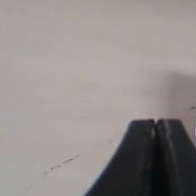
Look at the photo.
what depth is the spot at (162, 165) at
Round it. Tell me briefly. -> The distance between the lens and the spot at (162, 165) is 10 centimetres.
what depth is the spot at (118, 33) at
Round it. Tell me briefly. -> The distance between the lens and the spot at (118, 33) is 47 centimetres.
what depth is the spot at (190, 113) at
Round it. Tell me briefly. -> The distance between the lens and the spot at (190, 113) is 37 centimetres.
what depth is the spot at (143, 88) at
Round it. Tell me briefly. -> The distance between the lens and the spot at (143, 88) is 40 centimetres.
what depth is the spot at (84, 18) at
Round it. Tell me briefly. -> The distance between the lens and the spot at (84, 18) is 49 centimetres.
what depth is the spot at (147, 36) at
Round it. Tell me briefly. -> The distance between the lens and the spot at (147, 36) is 46 centimetres.
